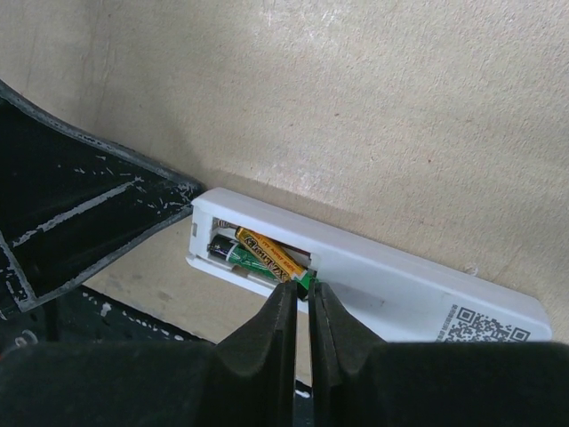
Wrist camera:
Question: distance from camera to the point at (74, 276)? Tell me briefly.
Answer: Along the camera's viewing axis, the point at (74, 276) is 138 millimeters out.

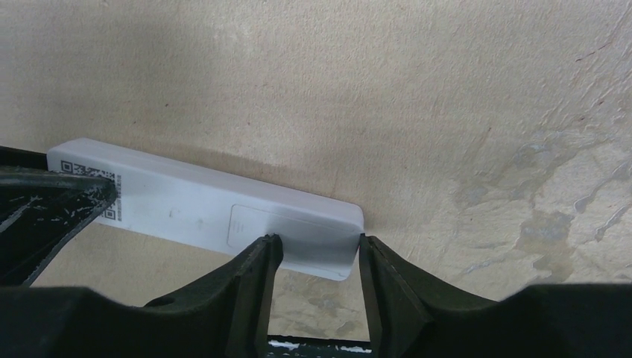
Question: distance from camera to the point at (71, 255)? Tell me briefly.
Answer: Along the camera's viewing axis, the point at (71, 255) is 191 millimeters out.

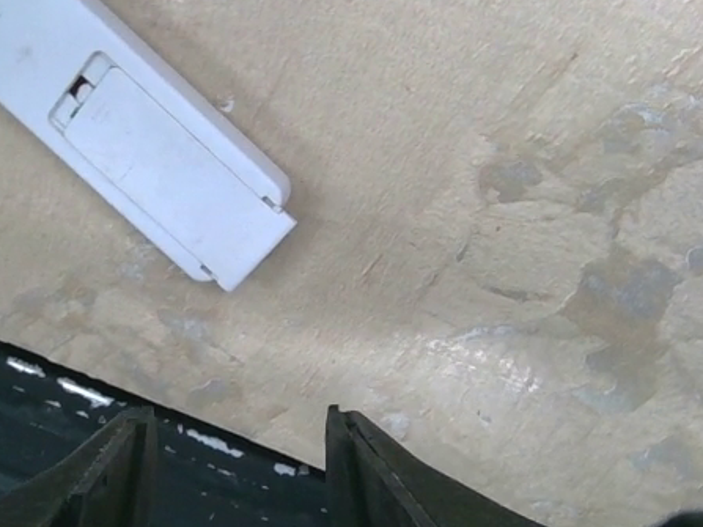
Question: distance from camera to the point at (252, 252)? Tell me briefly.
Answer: Along the camera's viewing axis, the point at (252, 252) is 179 millimeters out.

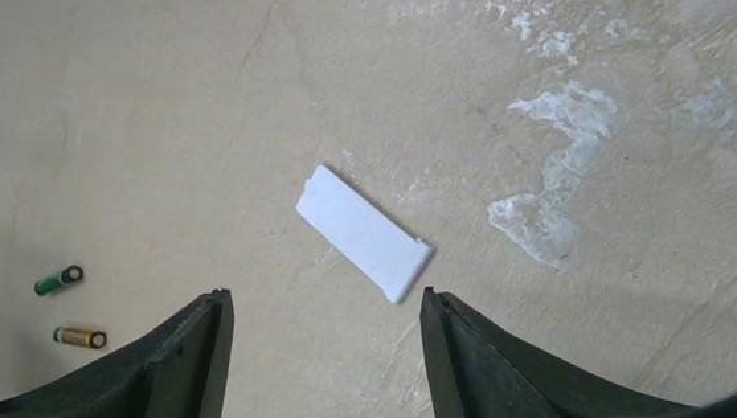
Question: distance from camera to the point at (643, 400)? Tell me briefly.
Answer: Along the camera's viewing axis, the point at (643, 400) is 74 millimeters out.

